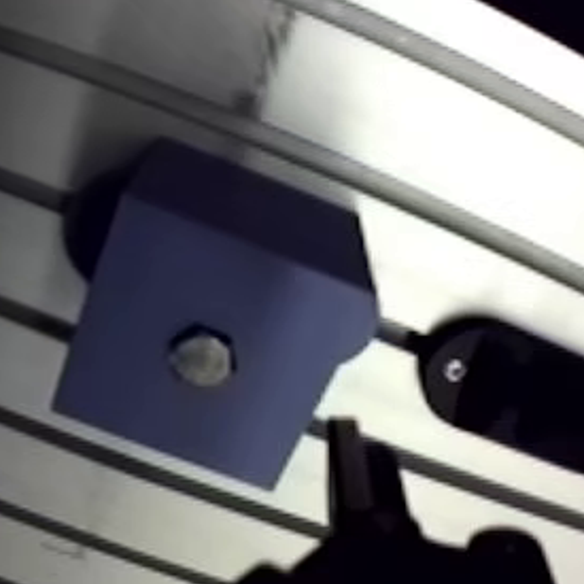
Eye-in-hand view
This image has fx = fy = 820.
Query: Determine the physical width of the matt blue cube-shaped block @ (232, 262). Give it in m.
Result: 0.074m
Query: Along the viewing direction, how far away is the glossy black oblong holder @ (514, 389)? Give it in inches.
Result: 11.6in
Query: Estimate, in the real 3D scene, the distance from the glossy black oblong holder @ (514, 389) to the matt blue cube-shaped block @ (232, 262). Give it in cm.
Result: 13.0cm
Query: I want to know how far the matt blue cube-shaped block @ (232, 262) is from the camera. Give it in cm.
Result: 21.9cm
